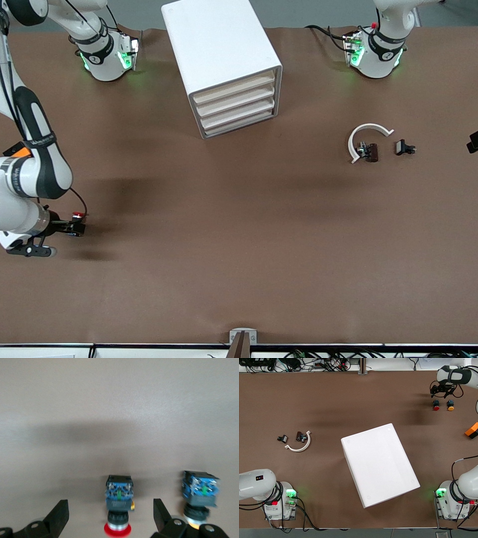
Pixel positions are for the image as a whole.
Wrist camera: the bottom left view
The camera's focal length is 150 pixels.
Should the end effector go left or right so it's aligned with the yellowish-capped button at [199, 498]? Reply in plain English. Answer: It's right for the yellowish-capped button at [199, 498].
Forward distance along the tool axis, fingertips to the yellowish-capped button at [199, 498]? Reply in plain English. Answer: Looks like 1.7 centimetres.
